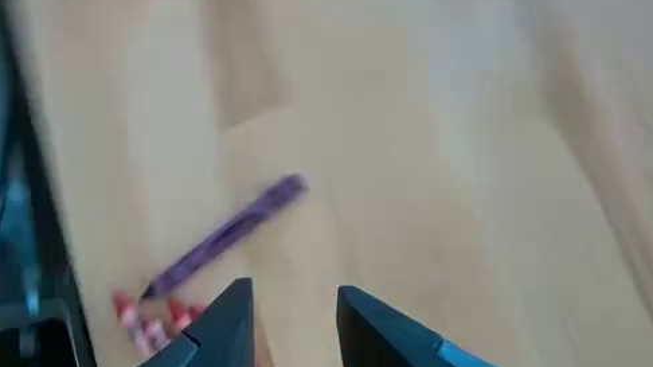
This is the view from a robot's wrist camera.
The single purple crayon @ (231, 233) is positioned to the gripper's left.
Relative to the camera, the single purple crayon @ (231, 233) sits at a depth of 18 centimeters.
